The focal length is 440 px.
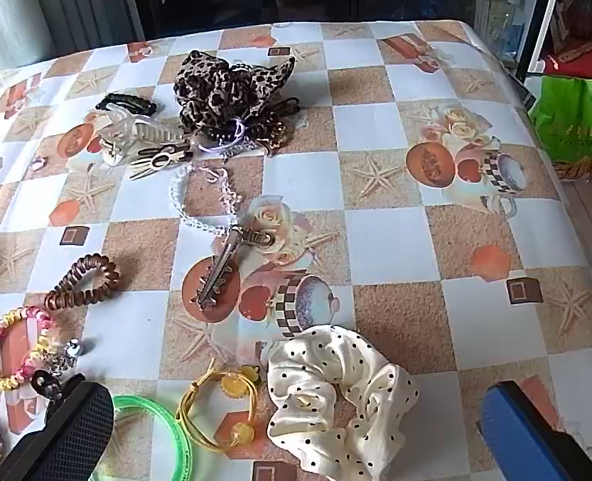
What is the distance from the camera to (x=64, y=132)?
42.3cm

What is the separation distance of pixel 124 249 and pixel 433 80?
0.345 meters

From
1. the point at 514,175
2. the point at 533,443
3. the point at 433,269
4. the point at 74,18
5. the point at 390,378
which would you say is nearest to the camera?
the point at 533,443

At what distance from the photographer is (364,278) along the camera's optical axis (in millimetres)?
300

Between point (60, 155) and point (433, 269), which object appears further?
point (60, 155)

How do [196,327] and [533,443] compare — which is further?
[196,327]

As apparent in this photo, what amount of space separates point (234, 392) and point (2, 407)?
7.02 inches

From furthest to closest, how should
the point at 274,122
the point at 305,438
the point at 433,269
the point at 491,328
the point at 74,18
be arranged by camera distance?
the point at 74,18, the point at 274,122, the point at 433,269, the point at 491,328, the point at 305,438

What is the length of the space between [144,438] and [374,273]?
0.620 feet

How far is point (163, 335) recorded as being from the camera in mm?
281

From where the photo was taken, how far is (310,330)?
10.57 inches

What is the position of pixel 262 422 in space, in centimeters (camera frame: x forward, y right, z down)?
(24.5, -2.0, 10.8)

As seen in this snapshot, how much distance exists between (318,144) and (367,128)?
0.162 feet

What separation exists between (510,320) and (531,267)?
0.048m

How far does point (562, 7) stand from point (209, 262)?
4.196 feet

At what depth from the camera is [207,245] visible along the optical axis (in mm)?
323

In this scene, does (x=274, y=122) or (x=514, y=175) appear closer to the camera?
(x=514, y=175)

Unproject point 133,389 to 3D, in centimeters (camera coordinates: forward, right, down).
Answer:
(25.9, -10.6, 9.6)

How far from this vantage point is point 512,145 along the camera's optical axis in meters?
0.363

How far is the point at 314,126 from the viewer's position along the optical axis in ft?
1.303

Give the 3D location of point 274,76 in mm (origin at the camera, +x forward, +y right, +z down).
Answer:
(373, -19, -147)

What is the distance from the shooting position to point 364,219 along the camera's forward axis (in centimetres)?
33.0

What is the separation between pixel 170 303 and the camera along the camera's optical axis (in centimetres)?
29.6
